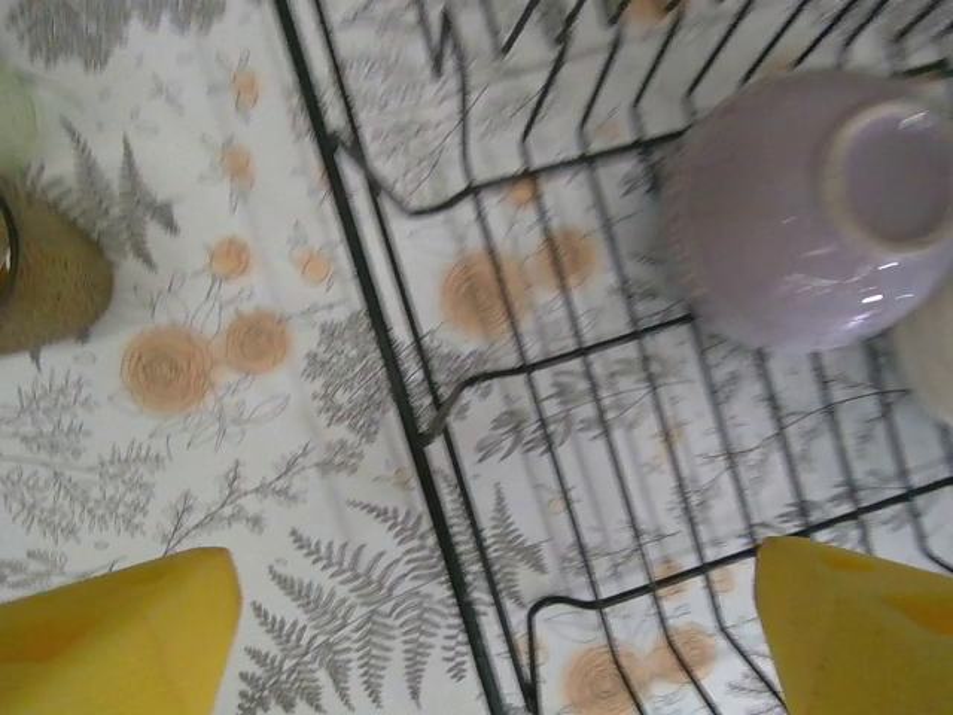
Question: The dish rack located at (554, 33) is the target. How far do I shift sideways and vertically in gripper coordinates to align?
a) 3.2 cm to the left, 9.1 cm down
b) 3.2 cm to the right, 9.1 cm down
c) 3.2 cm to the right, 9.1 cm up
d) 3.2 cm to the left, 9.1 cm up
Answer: c

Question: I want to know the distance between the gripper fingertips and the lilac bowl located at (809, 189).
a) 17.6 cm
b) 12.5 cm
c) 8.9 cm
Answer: a

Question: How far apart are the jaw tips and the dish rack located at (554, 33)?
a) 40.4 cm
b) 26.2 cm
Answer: b

